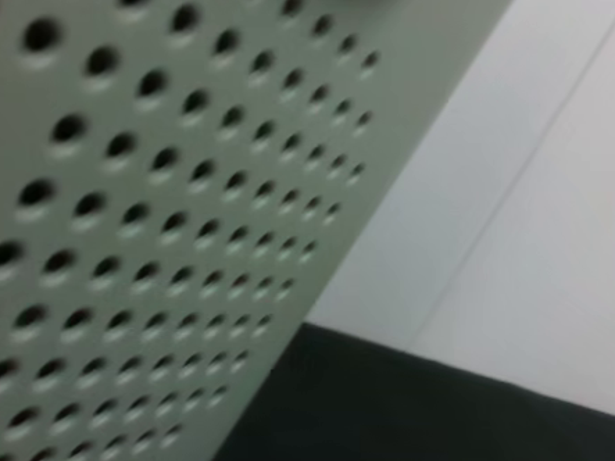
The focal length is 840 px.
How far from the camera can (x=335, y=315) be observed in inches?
26.12

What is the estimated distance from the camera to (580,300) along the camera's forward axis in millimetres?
710

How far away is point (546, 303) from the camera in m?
0.700

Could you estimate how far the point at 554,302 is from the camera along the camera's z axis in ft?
2.305

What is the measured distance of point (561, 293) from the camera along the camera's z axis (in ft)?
2.309

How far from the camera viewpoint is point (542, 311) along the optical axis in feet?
2.300

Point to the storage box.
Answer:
(104,272)
